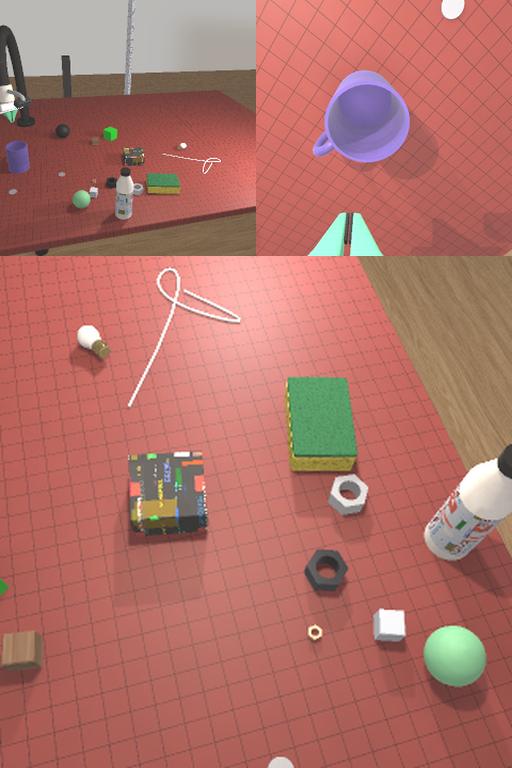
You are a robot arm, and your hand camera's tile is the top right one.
Operator: Along the line the hand is pointing, how far ahead of the fingertips does the mug at (364, 119) lie, in millimeters? Reply in plain English.
Robot: In the gripper's forward direction, the gap from the tips to the mug at (364, 119) measures 178 millimeters.
Operator: I need to line up with the mug at (364, 119). How far sideways, in millimeters? Reply in plain English.
Robot: To be in line with the mug at (364, 119), the fingertips should slide 4 millimeters right.
